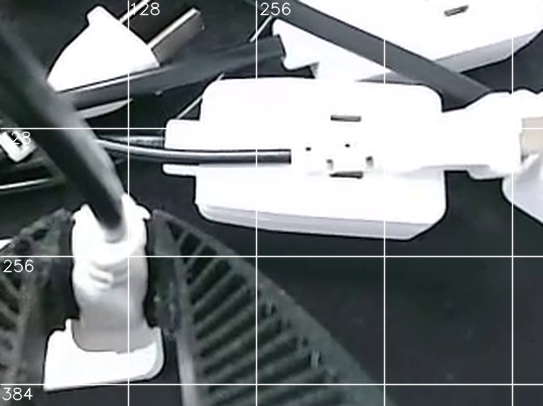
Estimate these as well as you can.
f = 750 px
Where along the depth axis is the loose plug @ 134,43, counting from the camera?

6.3 inches.

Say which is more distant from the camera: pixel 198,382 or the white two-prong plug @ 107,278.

The white two-prong plug @ 107,278.

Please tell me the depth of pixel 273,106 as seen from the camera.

6.2 inches.

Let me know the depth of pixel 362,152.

6.0 inches.

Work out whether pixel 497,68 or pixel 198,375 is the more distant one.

Pixel 497,68.

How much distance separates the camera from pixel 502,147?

5.4 inches.

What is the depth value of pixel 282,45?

6.5 inches.

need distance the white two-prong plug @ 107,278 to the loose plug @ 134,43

2.5 inches.

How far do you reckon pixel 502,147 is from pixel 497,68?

2.0 inches.

